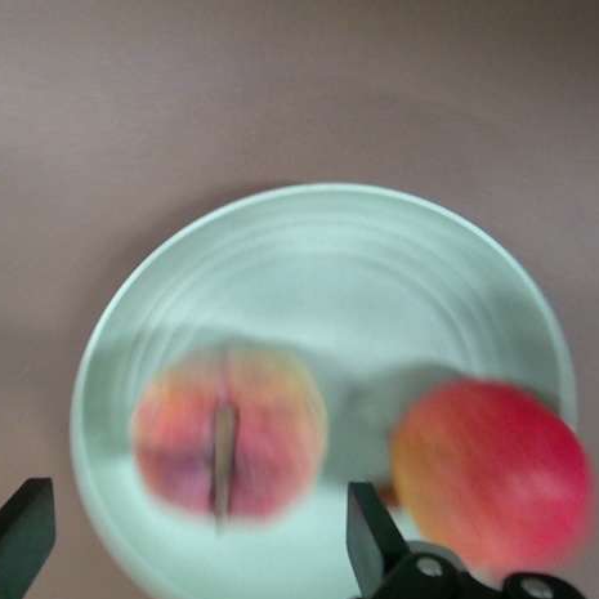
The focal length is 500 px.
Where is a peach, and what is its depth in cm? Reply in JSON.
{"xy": [229, 432], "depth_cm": 18.0}
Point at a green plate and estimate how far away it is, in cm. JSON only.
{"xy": [393, 296], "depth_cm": 23.8}
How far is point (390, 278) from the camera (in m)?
0.236
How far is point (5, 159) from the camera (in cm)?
22.6
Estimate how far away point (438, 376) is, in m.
0.247
